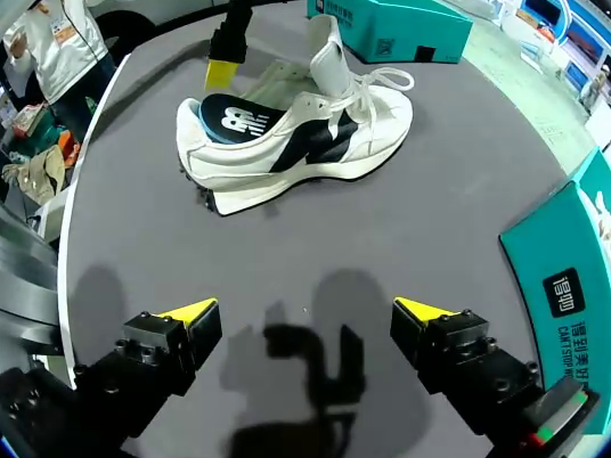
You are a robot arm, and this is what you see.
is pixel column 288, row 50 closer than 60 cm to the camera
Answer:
Yes
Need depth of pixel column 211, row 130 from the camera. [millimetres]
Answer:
181 mm
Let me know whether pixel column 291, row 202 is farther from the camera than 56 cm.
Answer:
No
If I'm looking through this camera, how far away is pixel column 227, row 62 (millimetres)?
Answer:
141 mm
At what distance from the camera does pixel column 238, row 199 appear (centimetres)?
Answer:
25.5 cm
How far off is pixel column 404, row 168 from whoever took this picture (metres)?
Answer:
0.286 m
